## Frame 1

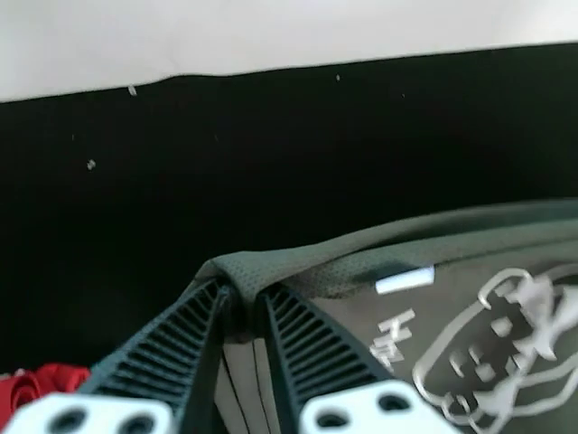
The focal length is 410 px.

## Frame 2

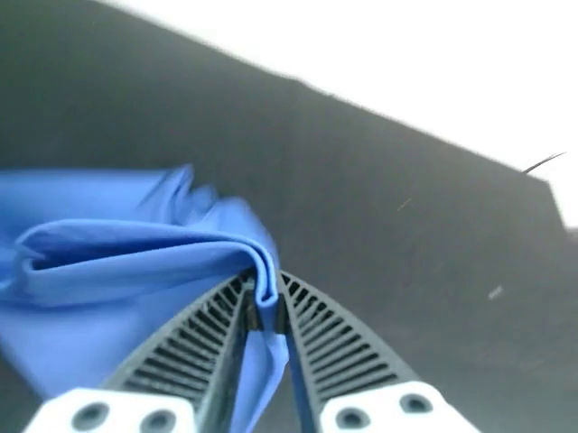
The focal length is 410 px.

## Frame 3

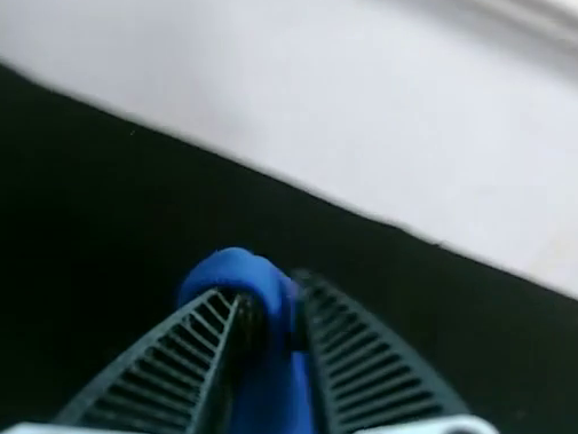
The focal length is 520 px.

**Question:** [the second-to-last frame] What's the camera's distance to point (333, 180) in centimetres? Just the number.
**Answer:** 44.7

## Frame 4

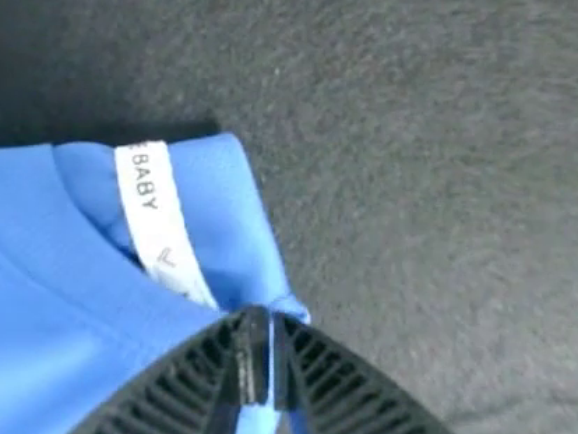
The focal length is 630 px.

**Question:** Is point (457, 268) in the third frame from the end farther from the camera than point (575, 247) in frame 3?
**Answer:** no

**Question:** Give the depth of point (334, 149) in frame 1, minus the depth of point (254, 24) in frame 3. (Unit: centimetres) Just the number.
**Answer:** -20.5

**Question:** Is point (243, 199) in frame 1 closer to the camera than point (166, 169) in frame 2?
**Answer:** yes

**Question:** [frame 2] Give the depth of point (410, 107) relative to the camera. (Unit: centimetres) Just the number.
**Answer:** 54.2

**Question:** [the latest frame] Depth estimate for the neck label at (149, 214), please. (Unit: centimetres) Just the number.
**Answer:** 15.6

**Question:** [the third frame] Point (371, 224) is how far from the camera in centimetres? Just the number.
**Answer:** 52.3

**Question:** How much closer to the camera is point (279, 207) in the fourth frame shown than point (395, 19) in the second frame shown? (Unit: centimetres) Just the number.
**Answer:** 28.8

